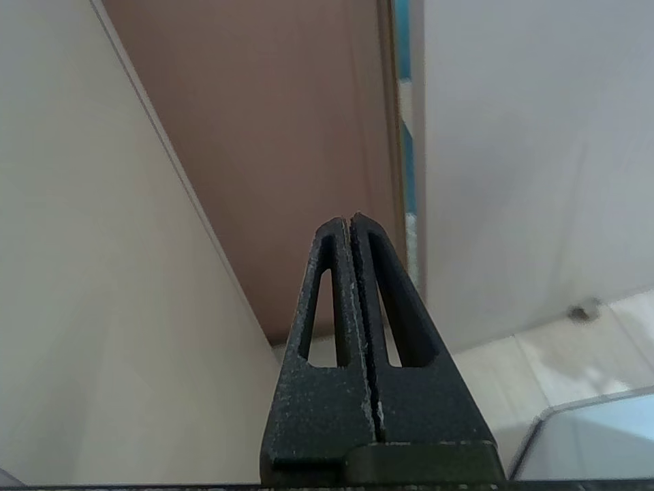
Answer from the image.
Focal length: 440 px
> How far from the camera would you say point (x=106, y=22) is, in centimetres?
42.3 centimetres
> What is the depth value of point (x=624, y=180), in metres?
0.642 metres
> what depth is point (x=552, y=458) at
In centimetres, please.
48.3 centimetres
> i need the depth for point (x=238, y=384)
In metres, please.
0.606 metres
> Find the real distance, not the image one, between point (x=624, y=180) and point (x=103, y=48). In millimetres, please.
676 millimetres
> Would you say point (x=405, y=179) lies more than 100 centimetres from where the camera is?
No
